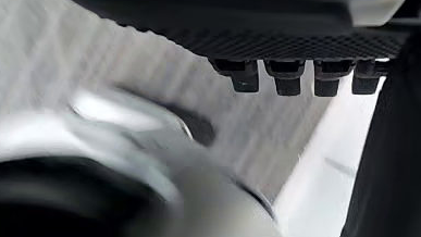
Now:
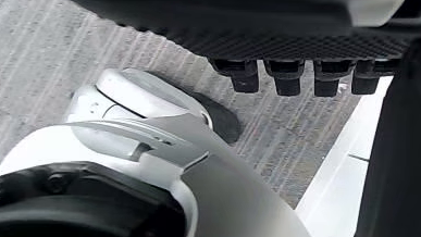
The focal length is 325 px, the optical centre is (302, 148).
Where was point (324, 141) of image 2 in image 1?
[297, 145]
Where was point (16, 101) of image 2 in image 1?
out of view
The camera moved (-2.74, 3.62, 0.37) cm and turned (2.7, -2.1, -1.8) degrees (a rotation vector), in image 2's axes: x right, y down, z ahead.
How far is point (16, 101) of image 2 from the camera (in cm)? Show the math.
Same point in image 1: out of view, so can't triangulate
Estimated depth ≈ 53.2 cm
